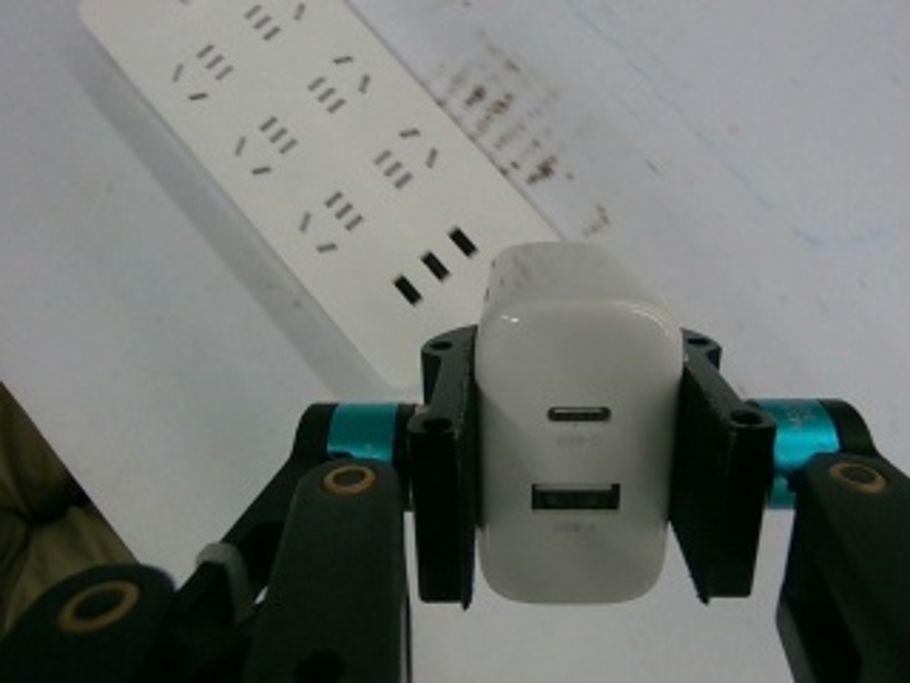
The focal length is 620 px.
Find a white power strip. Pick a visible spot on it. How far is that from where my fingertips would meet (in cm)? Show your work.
Where the fingertips would meet: at (548, 376), depth ≈ 11.2 cm
White power strip: at (382, 206), depth ≈ 24.1 cm
Ahead = object depth − fingertip depth = 24.1 − 11.2 = 12.9 cm
Right of the fingertips ≈ -5.5 cm
Down from the fingertips ≈ -5.9 cm
Total distance = √(ahead² + right² + down²) = √(12.9² + (-5.5)² + (-5.9)²) = 15.2 cm
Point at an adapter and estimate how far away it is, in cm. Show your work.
Pixel: (578, 337)
Opposite edges: (482, 422), (672, 422)
Apparent span = 672 − 482 = 190 px
True span ≈ 2.8 cm
Distance = focal length × true span / apparent span = 620 × 2.8 / 190 = 9.1 cm
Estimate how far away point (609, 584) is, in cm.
10.0
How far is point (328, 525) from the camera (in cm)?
6.2
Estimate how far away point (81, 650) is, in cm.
4.9
